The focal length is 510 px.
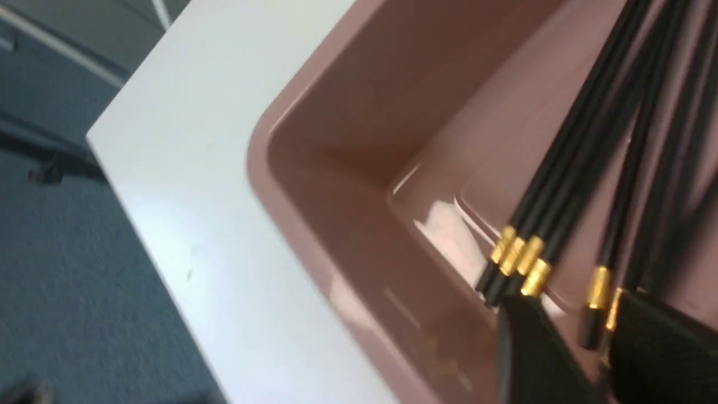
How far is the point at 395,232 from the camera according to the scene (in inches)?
11.58

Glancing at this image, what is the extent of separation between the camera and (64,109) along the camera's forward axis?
211.8 cm

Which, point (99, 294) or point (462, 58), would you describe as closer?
point (462, 58)

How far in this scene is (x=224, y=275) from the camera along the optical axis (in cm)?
37.4

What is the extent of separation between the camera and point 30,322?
1951 millimetres

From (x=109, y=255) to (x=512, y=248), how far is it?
1.82 m

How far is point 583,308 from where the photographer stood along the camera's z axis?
0.815 ft

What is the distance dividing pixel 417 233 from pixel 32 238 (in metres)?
2.25

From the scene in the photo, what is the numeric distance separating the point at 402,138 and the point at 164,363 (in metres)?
1.48

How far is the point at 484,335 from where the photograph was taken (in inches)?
10.13

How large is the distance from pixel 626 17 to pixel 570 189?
9.9 cm

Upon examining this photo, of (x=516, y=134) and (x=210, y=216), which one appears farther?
(x=210, y=216)

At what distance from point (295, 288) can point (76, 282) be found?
1.83 meters

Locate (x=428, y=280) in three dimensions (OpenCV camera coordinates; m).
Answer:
(0.037, 0.042, 0.272)

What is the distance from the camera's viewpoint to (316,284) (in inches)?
9.33

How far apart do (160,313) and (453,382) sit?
157.3 cm

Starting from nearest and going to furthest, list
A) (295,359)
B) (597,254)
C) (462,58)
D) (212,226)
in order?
(597,254) → (462,58) → (295,359) → (212,226)

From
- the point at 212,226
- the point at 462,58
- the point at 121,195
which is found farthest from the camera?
the point at 121,195

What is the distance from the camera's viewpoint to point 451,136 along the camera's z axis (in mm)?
309

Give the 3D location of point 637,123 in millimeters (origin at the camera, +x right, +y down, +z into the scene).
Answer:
(142, -40, 259)

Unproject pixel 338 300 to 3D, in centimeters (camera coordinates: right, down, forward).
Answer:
(-0.9, 4.4, 22.7)

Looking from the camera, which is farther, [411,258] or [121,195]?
[121,195]

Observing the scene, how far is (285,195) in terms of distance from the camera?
255 mm
